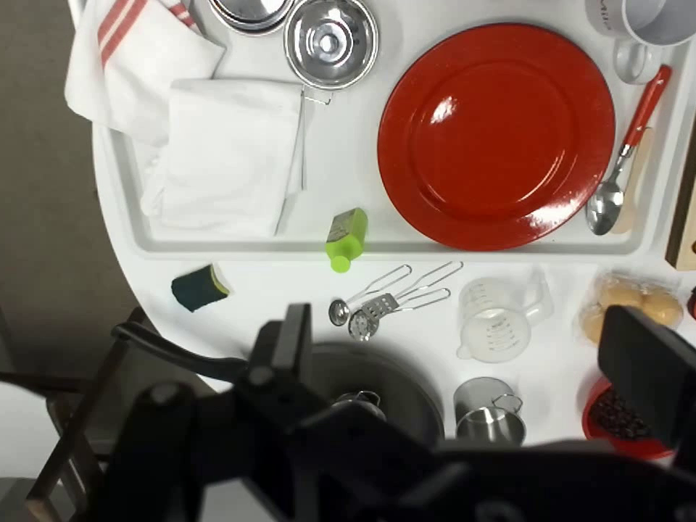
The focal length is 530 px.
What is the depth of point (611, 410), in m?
0.73
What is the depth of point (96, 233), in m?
1.53
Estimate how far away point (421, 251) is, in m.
0.67
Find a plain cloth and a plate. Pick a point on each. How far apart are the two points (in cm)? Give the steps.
Plain cloth: pixel (229, 155), depth ≈ 60.6 cm
Plate: pixel (496, 138), depth ≈ 59.6 cm
Difference across the image ≈ 30.2 cm
Depth difference = 60.6 - 59.6 = 1.0 cm
Distance = sqrt(difference across the image^2 + depth difference^2) = sqrt(30.2^2 + 1.0^2) = 30.2 cm
